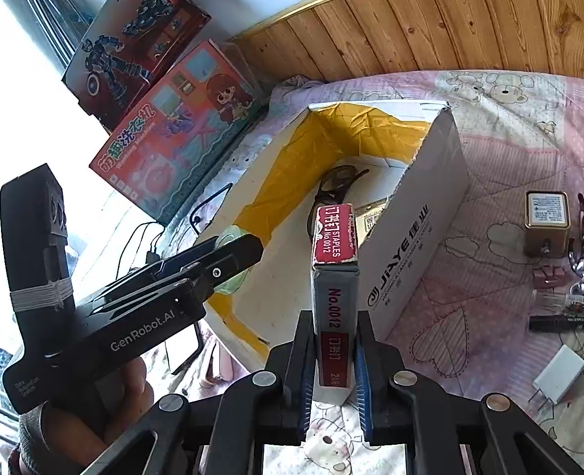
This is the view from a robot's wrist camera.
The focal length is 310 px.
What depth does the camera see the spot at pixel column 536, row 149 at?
284 millimetres
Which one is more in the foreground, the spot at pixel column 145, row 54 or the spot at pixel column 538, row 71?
The spot at pixel column 538, row 71
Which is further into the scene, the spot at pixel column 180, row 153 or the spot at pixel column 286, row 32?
The spot at pixel column 180, row 153
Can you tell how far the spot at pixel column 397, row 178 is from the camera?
397 millimetres
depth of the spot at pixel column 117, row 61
666 millimetres
